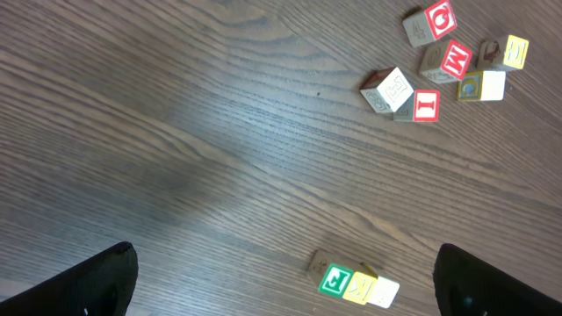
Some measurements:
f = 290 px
Since the pale block at pixel (502,56) won't move, the yellow block at pixel (362,283) must go to the right in the image to meet it.
With respect to the green block at pixel (338,275), the pale block at pixel (502,56) is positioned to the right in the frame.
The vertical direction in the picture that takes the pale block at pixel (502,56) to the green block at pixel (338,275) is down.
Considering only the image's vertical axis, the way the pale block at pixel (502,56) lies from the yellow block at pixel (362,283) is up.
